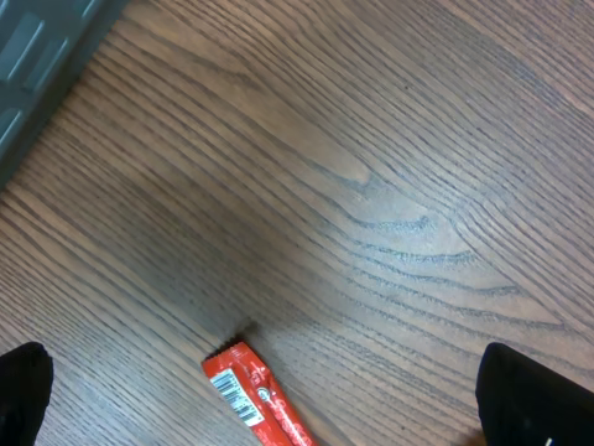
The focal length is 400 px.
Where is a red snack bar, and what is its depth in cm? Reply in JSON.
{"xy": [239, 376], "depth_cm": 21.5}
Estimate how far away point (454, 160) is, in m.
0.210
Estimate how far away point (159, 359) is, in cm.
22.7
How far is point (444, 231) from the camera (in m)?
0.213
